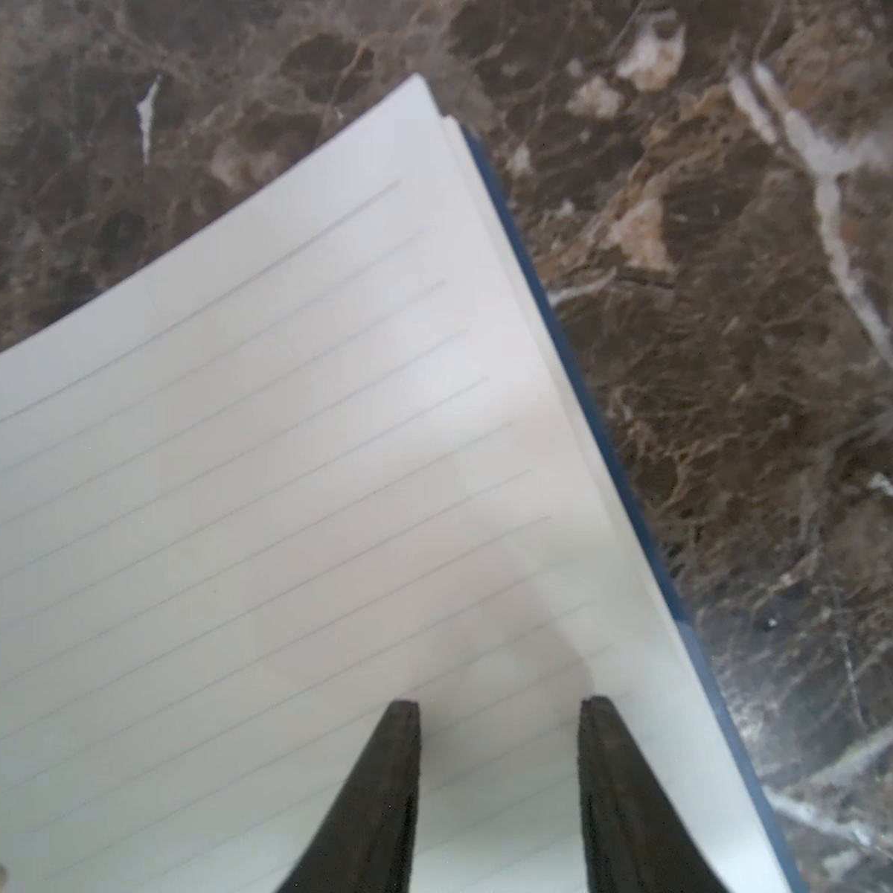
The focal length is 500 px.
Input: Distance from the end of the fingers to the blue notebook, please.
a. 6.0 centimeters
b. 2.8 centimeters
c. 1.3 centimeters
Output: a
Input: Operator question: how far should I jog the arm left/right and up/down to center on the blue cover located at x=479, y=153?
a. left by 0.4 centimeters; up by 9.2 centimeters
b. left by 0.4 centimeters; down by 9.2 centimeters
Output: a
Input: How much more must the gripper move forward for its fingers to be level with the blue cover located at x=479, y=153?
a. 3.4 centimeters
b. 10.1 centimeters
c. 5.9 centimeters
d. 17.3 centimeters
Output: c
